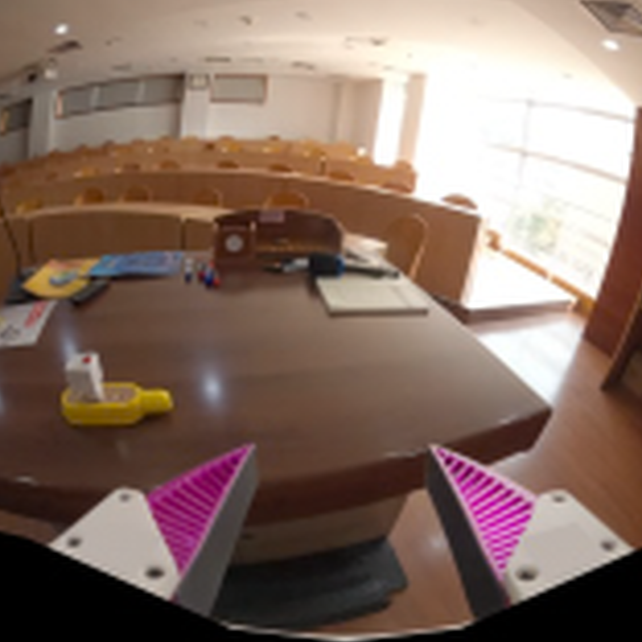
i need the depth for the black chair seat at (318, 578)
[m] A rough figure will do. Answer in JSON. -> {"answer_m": 1.0}
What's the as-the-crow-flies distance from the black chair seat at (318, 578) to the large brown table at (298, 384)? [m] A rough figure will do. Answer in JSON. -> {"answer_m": 0.9}
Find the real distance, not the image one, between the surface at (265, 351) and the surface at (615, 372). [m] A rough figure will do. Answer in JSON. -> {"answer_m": 3.0}
